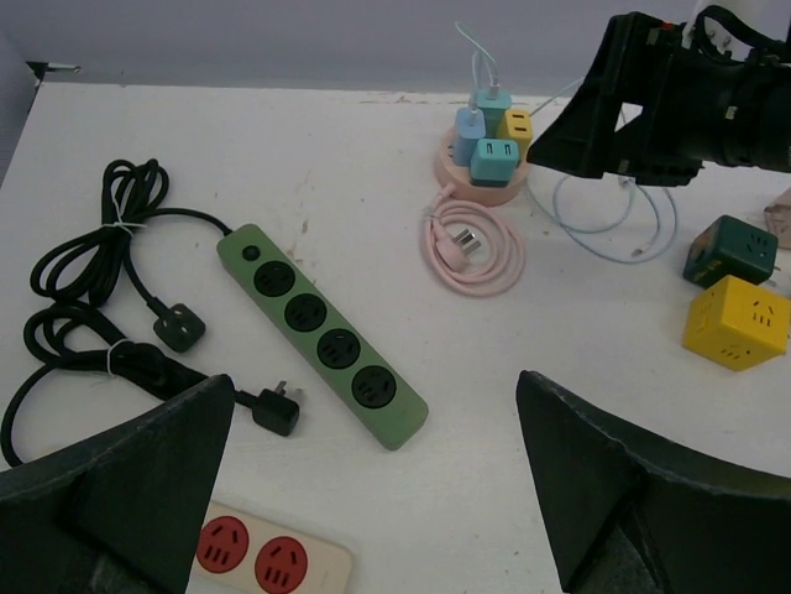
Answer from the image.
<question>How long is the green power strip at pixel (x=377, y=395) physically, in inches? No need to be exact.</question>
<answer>Roughly 10 in at its longest.</answer>
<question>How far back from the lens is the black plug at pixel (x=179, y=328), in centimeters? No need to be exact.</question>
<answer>Somewhere near 41 cm.</answer>
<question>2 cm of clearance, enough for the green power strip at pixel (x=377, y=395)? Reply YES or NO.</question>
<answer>NO</answer>
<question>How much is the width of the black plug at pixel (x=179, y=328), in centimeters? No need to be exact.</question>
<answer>Around 4 cm, I'd say.</answer>
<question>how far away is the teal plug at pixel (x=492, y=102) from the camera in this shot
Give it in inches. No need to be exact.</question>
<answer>It's 19 in away.</answer>
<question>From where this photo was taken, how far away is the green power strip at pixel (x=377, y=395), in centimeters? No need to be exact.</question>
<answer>Estimated at 39 cm.</answer>
